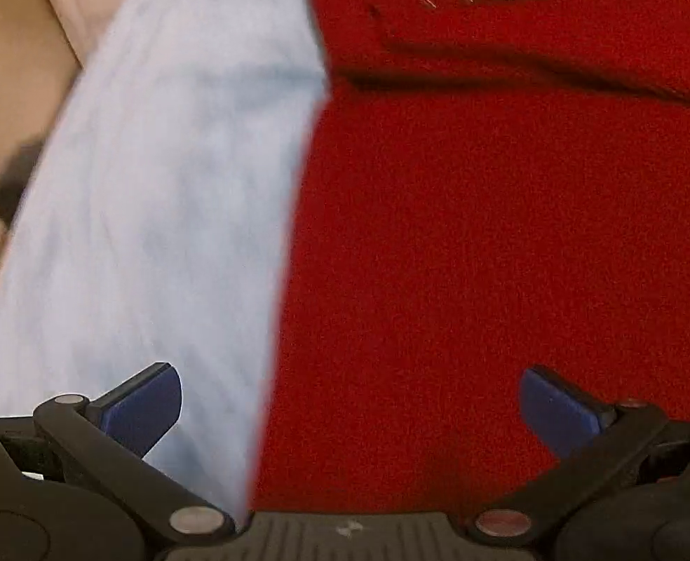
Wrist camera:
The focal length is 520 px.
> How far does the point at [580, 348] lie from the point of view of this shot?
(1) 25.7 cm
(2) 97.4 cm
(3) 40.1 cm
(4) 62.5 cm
1
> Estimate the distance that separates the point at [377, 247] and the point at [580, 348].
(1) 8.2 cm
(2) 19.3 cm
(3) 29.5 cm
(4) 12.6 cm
4
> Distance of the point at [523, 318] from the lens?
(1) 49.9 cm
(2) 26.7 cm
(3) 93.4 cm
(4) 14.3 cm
2
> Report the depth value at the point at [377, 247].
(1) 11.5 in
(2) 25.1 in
1
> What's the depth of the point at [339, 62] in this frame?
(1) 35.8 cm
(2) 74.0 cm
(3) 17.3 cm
1
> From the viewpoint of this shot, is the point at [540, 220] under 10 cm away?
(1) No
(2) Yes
1
